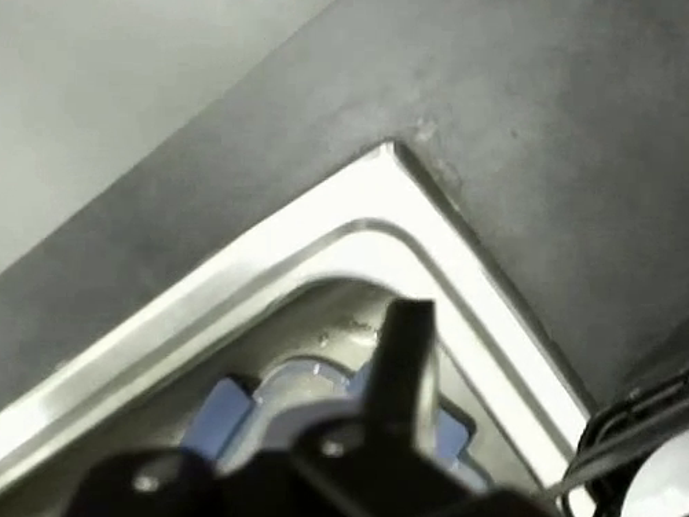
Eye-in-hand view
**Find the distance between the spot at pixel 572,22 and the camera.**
Its depth is about 40.8 cm.

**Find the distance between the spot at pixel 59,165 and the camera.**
Its depth is about 162.7 cm.

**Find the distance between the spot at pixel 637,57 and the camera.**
Its depth is about 40.3 cm.

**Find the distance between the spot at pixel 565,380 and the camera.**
Its depth is about 44.6 cm.

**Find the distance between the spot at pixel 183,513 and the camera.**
Its depth is about 10.5 cm.

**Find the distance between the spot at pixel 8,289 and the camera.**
Its depth is about 55.4 cm.

